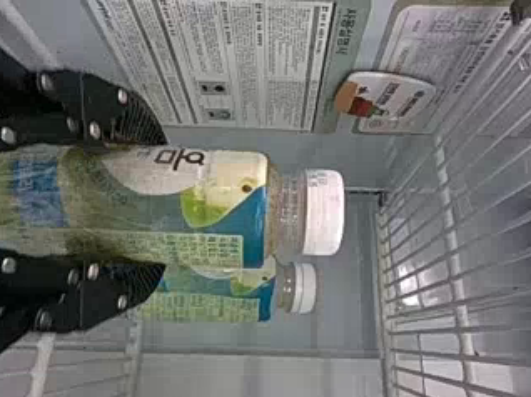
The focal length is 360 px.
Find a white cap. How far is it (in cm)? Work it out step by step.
Location: (324, 211)
Opposite edges: (322, 255), (326, 170)
Span in the image = sqrt((326 - 322)^2 + (255 - 170)^2) = 85 px
Real span ≈ 3.7 cm
Distance from the camera = focal length * real span / span in the image = 360 * 3.7 / 85 = 15.7 cm
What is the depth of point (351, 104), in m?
0.277
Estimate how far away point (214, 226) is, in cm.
14.2
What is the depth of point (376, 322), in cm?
42.2
